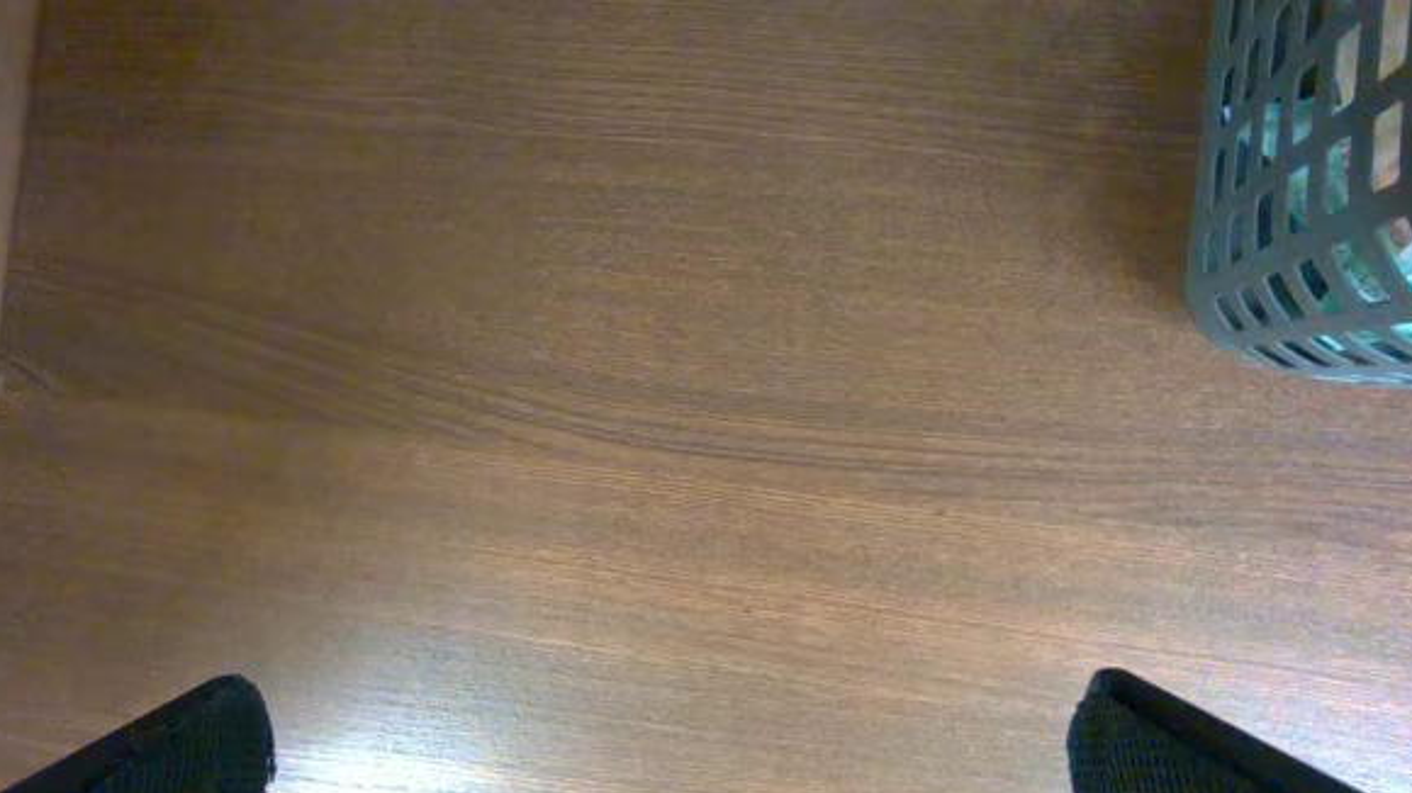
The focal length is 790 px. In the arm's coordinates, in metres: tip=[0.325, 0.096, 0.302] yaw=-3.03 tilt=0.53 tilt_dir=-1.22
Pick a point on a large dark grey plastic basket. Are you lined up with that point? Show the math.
Large dark grey plastic basket: at (1335, 307)
Going straight down, the gripper lands at: (772, 541)
Gap right in the picture ≈ 0.188 m
Gap up in the picture ≈ 0.090 m
Picture right, in the arm's axes = (cos(yaw), sin(yaw)) = (cos(-3.03), sin(-3.03)) = (-0.994, -0.111)
Picture up, in the arm's axes = (-sin(yaw), cos(yaw)) = (0.111, -0.994)
Move = gap right × picture right + gap up × picture up = 0.188 × (-0.994, -0.111) + 0.090 × (0.111, -0.994) = (-0.177, -0.110) m
Target = tip + move = (0.325, 0.096) + (-0.177, -0.110) = (0.148, -0.014) m
Distance to move = √((-0.177)² + (-0.110)²) = 0.208 m
Lined up (within 0.02 m)? 0.208 ≥ 0.02, so no
